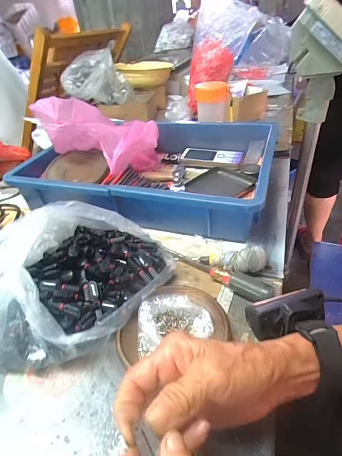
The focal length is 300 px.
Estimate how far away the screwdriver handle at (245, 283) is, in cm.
35.8
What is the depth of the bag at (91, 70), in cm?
81.1
